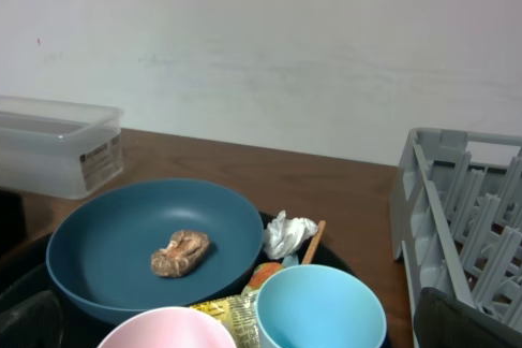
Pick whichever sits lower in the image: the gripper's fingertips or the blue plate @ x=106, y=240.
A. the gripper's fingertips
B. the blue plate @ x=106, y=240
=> A. the gripper's fingertips
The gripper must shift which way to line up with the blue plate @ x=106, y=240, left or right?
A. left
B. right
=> A. left
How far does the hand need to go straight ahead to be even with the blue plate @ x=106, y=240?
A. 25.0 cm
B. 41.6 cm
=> A. 25.0 cm
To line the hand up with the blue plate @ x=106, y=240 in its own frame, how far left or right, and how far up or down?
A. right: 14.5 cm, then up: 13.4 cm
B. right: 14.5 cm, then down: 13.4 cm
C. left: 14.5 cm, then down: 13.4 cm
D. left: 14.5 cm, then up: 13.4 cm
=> C. left: 14.5 cm, then down: 13.4 cm
